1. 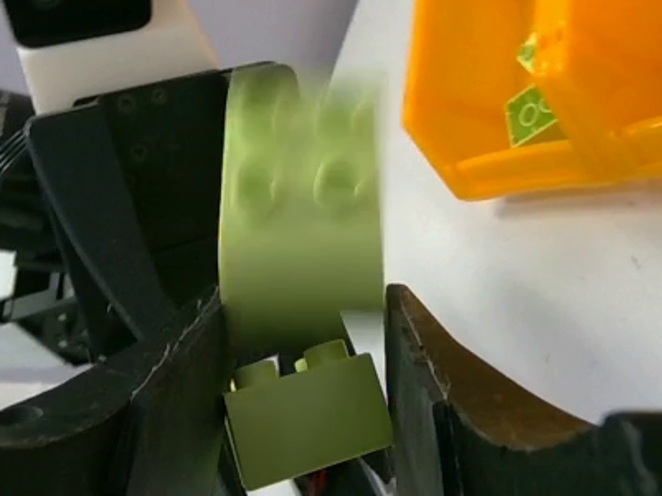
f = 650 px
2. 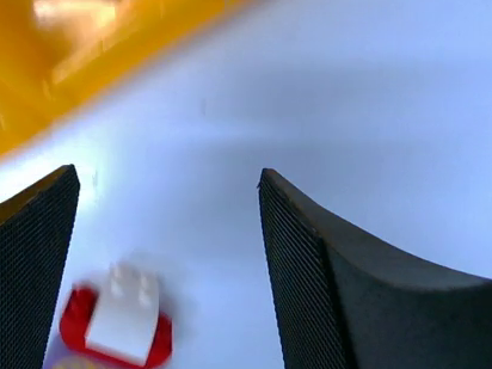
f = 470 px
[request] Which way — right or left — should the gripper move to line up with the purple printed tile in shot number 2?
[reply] Left
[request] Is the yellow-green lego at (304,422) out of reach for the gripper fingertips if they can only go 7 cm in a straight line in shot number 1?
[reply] No
